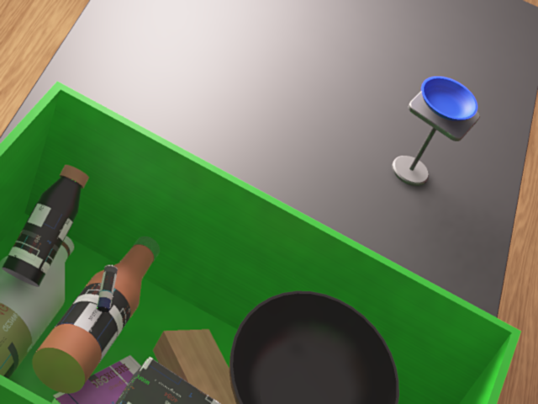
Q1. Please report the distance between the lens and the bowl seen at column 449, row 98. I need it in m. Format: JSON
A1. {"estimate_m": 1.90}

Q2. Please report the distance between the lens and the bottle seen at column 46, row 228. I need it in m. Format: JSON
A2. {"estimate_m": 1.47}

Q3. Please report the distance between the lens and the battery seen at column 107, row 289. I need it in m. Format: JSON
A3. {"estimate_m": 1.42}

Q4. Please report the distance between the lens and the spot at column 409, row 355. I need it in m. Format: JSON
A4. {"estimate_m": 1.58}

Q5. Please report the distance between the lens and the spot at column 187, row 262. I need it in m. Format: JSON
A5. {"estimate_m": 1.63}

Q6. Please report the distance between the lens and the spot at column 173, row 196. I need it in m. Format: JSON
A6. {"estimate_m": 1.57}

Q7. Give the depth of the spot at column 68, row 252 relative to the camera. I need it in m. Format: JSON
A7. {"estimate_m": 1.60}

